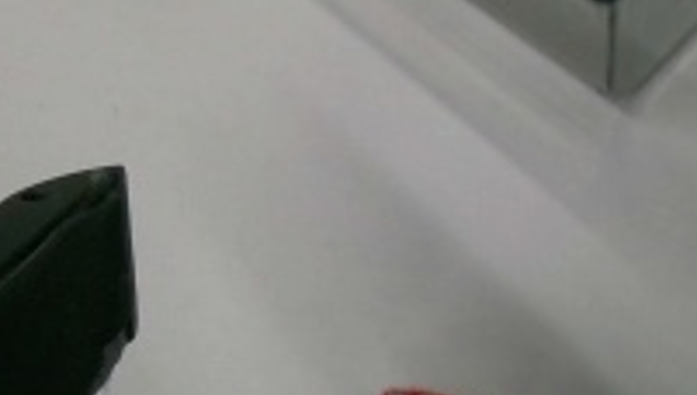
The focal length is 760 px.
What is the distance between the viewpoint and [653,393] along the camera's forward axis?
0.14 m

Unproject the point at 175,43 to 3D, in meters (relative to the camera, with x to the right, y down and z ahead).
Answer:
(-0.045, -0.041, 0.198)

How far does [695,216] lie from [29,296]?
0.397ft

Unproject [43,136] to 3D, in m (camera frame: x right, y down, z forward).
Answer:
(-0.078, -0.016, 0.200)

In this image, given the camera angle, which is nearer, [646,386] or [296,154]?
[646,386]

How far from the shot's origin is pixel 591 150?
0.15 meters

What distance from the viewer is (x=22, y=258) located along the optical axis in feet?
0.23

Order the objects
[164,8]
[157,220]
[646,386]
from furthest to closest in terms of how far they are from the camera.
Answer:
[164,8], [157,220], [646,386]

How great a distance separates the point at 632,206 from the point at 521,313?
3.1 cm

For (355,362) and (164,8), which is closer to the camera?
(355,362)

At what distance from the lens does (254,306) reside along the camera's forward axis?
6.49 inches

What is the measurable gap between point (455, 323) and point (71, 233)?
91 millimetres

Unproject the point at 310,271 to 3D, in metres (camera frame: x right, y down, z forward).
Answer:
(-0.008, 0.016, 0.164)

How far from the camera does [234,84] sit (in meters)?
0.19

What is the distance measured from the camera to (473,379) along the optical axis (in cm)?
14.6

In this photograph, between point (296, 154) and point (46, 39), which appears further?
point (46, 39)

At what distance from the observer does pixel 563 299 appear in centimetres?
14.5

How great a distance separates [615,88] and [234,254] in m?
0.09

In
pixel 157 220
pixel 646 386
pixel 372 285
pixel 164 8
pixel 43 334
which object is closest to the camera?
pixel 43 334

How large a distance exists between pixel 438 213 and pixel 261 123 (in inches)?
1.96

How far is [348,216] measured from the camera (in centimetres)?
16.6

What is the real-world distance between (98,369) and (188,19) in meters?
0.14

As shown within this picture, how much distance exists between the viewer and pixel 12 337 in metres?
0.07
